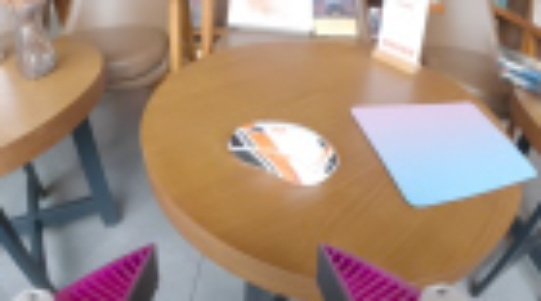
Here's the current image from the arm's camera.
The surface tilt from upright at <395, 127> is 88°.
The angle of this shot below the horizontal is 38°.
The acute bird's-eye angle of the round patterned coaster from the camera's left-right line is 26°.
